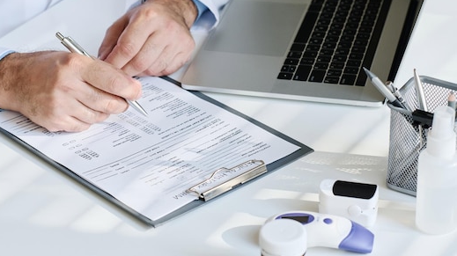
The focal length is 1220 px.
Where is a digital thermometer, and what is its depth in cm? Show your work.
Pixel: (331, 231)
Endpoints: (269, 218), (372, 243)
Size in the image = √((372 − 269)² + (243 − 218)²) = 106 px
Actual size ≈ 10.7 cm
Distance from the camera = focal length × actual size ÷ size in the image = 1220 × 10.7 ÷ 106 = 123.2 cm
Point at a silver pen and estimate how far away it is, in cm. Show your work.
Pixel: (82, 51)
Endpoints: (57, 32), (148, 115)
Size in the image = √((148 − 57)² + (115 − 32)²) = 123 px
Actual size ≈ 14.9 cm
Distance from the camera = focal length × actual size ÷ size in the image = 1220 × 14.9 ÷ 123 = 147.8 cm
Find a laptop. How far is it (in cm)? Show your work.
Pixel: (310, 34)
Endpoints: (183, 74), (421, 3)
Size in the image = √((421 − 183)² + (74 − 3)²) = 248 px
Actual size ≈ 33.0 cm
Distance from the camera = focal length × actual size ÷ size in the image = 1220 × 33.0 ÷ 248 = 162.3 cm
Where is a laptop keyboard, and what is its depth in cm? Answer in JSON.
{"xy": [337, 36], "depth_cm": 161.8}
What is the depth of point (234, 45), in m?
1.610
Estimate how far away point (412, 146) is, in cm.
126.8
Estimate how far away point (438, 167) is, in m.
1.207
